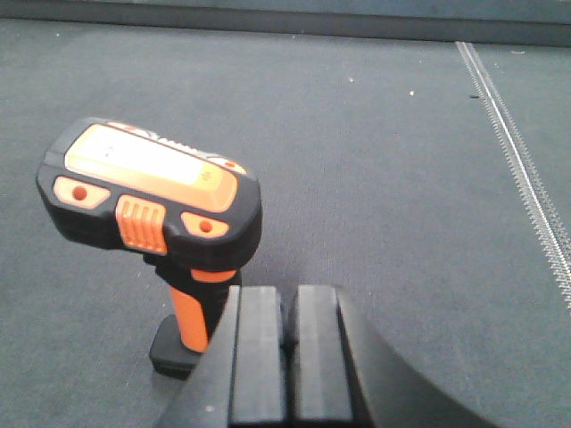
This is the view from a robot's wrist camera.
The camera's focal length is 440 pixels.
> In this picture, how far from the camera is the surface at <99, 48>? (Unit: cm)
76.8 cm.
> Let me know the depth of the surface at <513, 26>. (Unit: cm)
76.4 cm.
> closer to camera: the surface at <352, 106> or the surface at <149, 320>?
The surface at <149, 320>.
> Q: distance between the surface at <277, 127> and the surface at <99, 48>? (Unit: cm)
40.5 cm.
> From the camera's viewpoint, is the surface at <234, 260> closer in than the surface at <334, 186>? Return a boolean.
True
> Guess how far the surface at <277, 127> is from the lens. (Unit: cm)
57.1 cm.
